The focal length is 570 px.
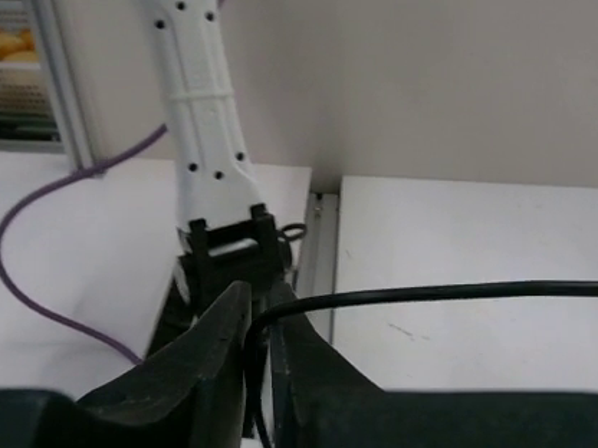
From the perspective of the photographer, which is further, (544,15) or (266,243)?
(544,15)

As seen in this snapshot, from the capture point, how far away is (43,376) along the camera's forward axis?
19.39 inches

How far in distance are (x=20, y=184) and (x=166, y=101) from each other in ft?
1.430

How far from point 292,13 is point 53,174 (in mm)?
387

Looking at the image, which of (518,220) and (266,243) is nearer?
(266,243)

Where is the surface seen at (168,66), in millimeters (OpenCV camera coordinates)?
(-90, -108, 384)

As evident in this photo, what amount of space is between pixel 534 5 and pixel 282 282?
0.398 meters

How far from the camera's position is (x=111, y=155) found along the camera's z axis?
29.69 inches

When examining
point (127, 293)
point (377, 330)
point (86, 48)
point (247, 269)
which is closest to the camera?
point (247, 269)

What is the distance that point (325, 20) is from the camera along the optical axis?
24.07 inches

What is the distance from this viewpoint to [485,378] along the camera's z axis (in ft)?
1.621

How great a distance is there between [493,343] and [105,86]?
531mm

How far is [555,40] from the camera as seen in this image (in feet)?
1.982

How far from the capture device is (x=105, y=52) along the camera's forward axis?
2.167ft

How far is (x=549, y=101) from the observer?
649 millimetres

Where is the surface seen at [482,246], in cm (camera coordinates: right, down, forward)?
(20.3, 2.5, 63.3)

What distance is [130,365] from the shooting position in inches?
3.45

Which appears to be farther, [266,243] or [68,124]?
[68,124]

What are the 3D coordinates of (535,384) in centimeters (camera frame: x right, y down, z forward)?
(20.3, 13.8, 48.9)

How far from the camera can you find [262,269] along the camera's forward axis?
1.388ft

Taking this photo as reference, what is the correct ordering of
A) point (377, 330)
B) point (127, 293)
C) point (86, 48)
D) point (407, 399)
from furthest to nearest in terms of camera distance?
point (86, 48), point (127, 293), point (377, 330), point (407, 399)

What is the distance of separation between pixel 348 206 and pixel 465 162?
158 millimetres

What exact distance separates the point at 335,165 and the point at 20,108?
1.708 feet
